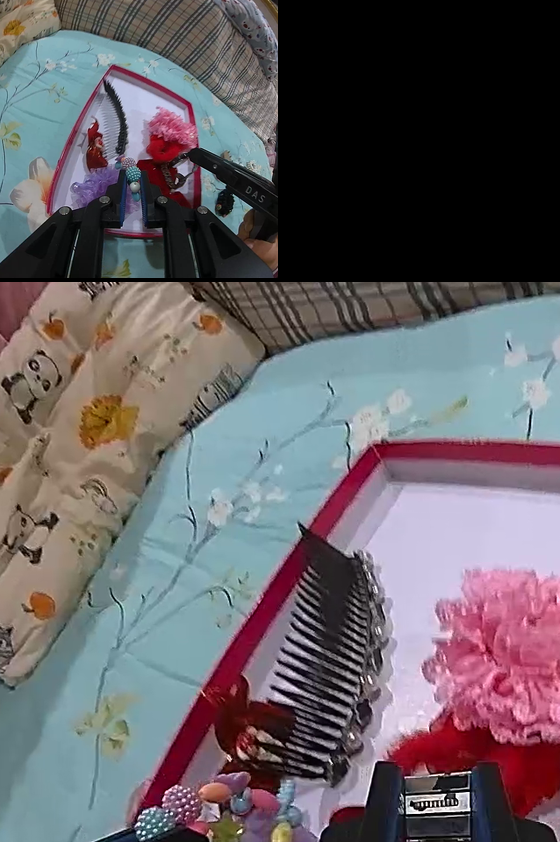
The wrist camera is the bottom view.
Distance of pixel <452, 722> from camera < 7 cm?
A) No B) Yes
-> A) No
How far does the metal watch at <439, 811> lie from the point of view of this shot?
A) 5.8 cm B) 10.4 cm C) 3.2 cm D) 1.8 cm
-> B) 10.4 cm
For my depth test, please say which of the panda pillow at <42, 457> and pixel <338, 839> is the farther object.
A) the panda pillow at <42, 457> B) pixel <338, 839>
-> A) the panda pillow at <42, 457>
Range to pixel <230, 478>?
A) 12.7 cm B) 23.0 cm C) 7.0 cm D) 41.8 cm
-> D) 41.8 cm
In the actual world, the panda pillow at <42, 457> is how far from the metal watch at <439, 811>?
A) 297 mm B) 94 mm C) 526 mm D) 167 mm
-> C) 526 mm
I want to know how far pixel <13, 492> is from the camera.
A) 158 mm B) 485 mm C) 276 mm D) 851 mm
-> B) 485 mm
